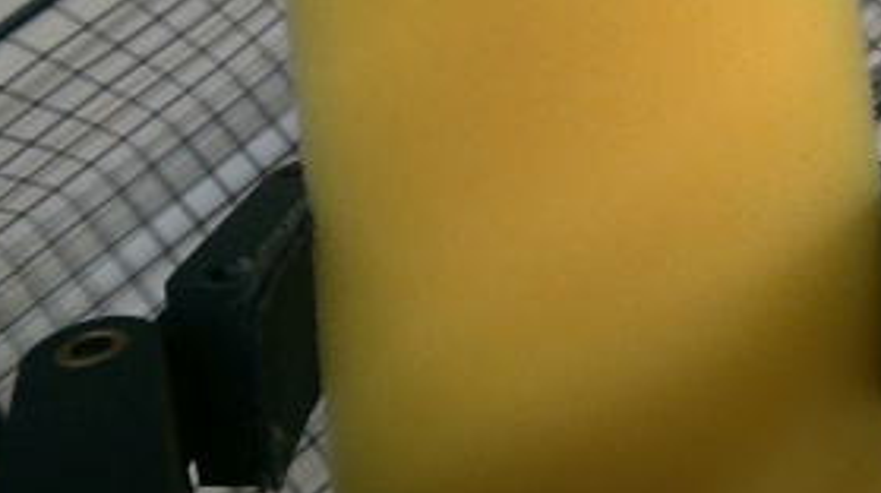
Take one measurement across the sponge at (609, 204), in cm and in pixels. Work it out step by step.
Physical size: about 6.6 cm
Opposite edges: (318, 232), (874, 179)
Size in the image = sqrt((874 - 318)^2 + (232 - 179)^2) = 559 px
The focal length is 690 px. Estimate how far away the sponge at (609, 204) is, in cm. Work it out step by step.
Distance = focal length * physical size / size in the image = 690 * 6.6 / 559 = 8.1 cm
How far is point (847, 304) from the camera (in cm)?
8.0
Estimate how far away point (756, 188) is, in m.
0.077
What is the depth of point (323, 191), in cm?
8.0
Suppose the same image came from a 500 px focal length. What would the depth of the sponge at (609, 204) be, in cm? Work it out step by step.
Distance = focal length * physical size / size in the image = 500 * 6.6 / 559 = 5.9 cm
